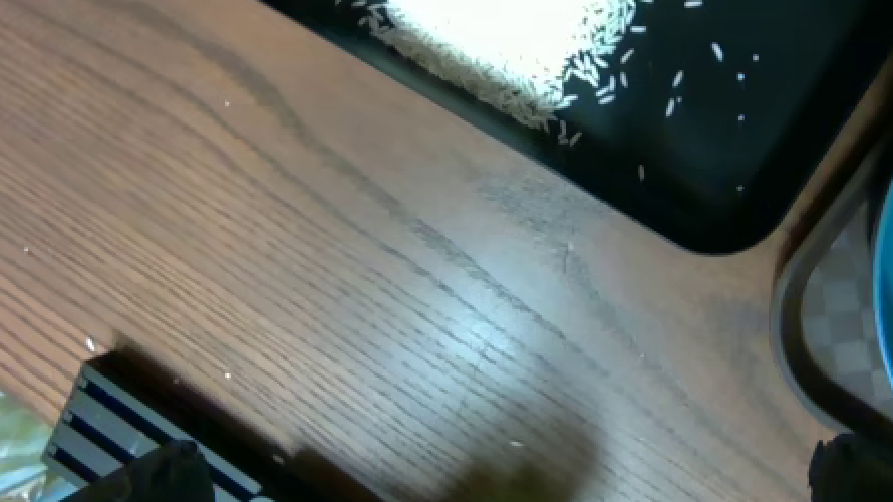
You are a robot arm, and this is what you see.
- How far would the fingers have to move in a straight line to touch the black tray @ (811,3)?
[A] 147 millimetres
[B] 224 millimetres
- [B]
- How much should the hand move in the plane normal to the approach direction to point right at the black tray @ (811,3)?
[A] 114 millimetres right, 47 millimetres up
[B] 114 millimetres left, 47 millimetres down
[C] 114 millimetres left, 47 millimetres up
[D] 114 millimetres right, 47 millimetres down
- [A]
